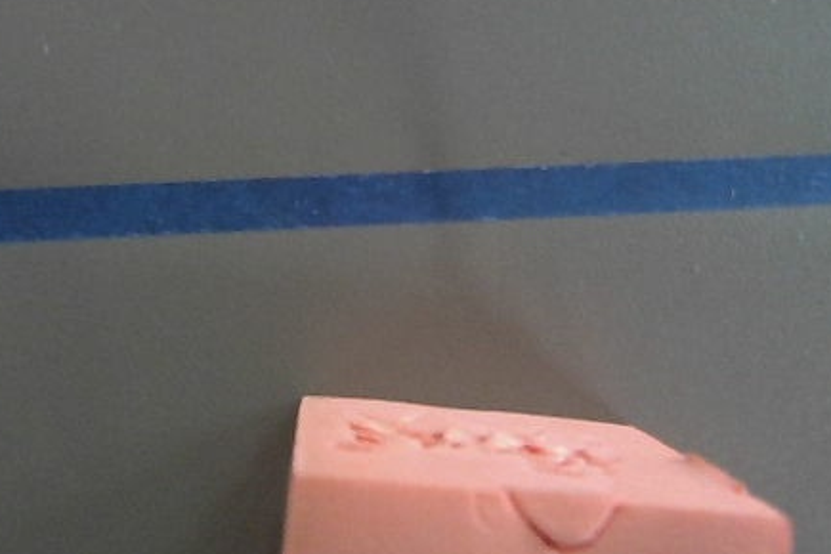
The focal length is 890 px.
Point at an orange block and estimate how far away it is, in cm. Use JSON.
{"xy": [522, 530], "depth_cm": 11.5}
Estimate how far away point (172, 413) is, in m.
0.164
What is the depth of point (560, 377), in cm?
16.9
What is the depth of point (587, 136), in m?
0.173
